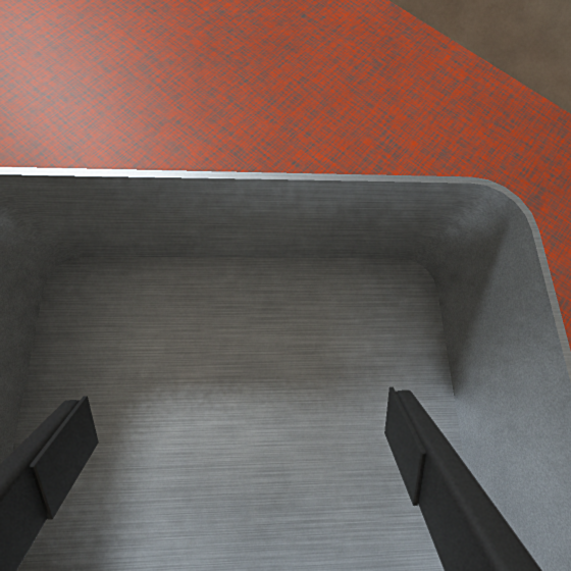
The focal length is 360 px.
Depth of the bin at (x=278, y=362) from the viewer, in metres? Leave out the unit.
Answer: 0.20
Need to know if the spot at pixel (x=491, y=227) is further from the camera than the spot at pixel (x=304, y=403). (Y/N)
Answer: N
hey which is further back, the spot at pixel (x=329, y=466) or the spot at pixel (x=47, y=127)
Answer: spot at pixel (x=47, y=127)
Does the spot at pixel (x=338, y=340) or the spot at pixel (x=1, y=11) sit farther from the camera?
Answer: spot at pixel (x=1, y=11)
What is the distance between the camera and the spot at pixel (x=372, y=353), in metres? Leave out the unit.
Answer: 0.20
